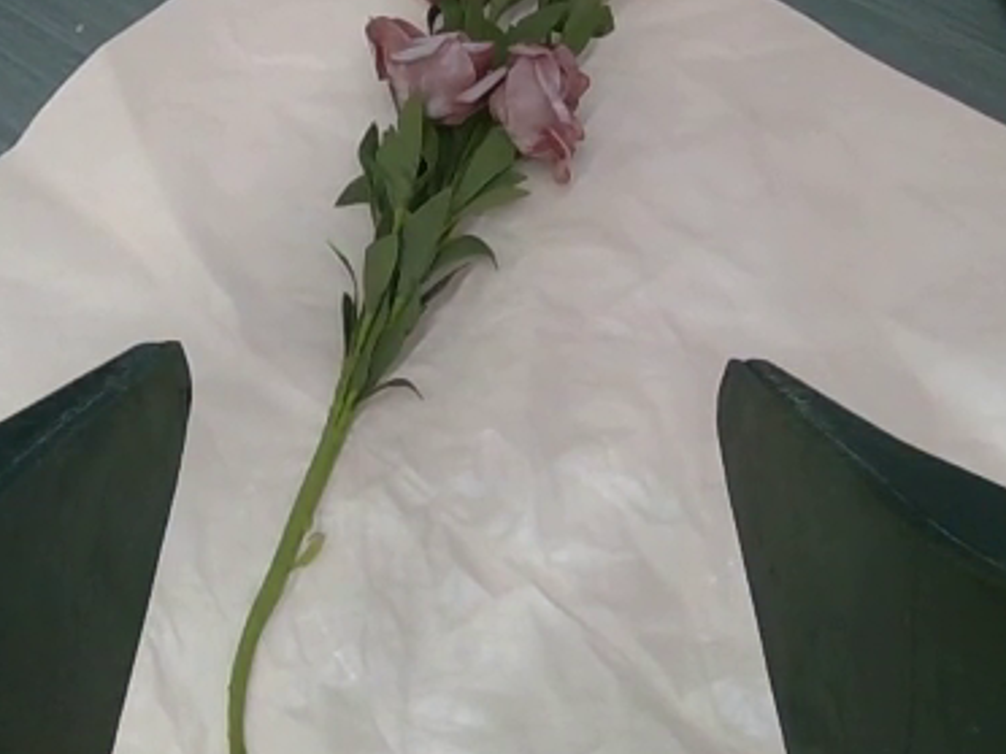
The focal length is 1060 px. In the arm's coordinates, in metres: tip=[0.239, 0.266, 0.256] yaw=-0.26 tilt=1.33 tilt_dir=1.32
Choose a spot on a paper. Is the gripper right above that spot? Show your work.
Paper: pixel (512, 706)
Spot straight below the gripper: (498, 617)
Gap right in the picture ≈ 0.003 m
Gap up in the picture ≈ -0.028 m
Picture right, in the arm's axes = (cos(yaw), sin(yaw)) = (cos(-0.26), sin(-0.26)) = (0.966, -0.257)
Picture up, in the arm's axes = (-sin(yaw), cos(yaw)) = (0.257, 0.966)
Move = gap right × picture right + gap up × picture up = 0.003 × (0.966, -0.257) + (-0.028) × (0.257, 0.966) = (-0.004, -0.028) m
Target = tip + move = (0.239, 0.266) + (-0.004, -0.028) = (0.235, 0.238) m
Length of the move = √((-0.004)² + (-0.028)²) = 0.028 m
Lined up (within 0.02 m)? 0.028 ≥ 0.02, so no
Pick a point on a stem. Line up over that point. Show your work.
Stem: pixel (344, 401)
Spot straight below the gripper: (498, 617)
Gap right in the picture ≈ -0.055 m
Gap up in the picture ≈ 0.073 m
Picture right, in the arm's axes = (cos(yaw), sin(yaw)) = (cos(-0.26), sin(-0.26)) = (0.966, -0.257)
Picture up, in the arm's axes = (-sin(yaw), cos(yaw)) = (0.257, 0.966)
Move = gap right × picture right + gap up × picture up = -0.055 × (0.966, -0.257) + 0.073 × (0.257, 0.966) = (-0.034, 0.085) m
Target = tip + move = (0.239, 0.266) + (-0.034, 0.085) = (0.205, 0.351) m
Length of the move = √((-0.034)² + 0.085²) = 0.092 m
Already lined up (within 0.02 m)? 0.092 ≥ 0.02, so no
